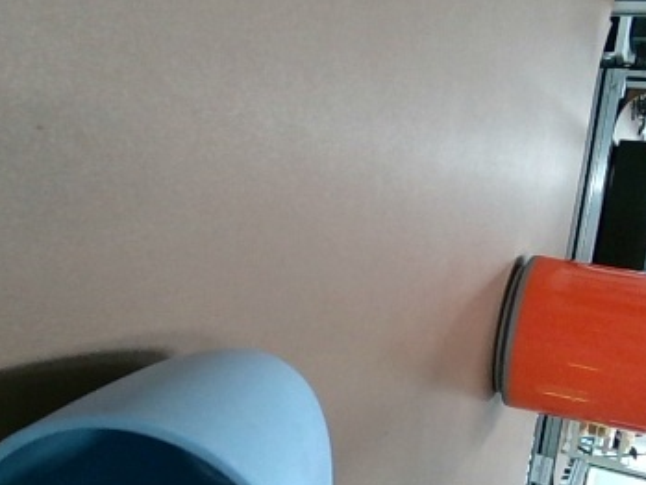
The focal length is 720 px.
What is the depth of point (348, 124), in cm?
33.2
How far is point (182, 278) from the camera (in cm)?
23.4
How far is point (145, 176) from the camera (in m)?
0.21
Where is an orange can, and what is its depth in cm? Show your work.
Position in the image: (600, 345)
Edges: (586, 418), (615, 269)
Size in the image = sqrt((615 - 586)**2 + (418 - 269)**2) = 152 px
True size ~ 16.4 cm
Distance from the camera = focal length * true size / size in the image = 720 * 16.4 / 152 = 77.7 cm
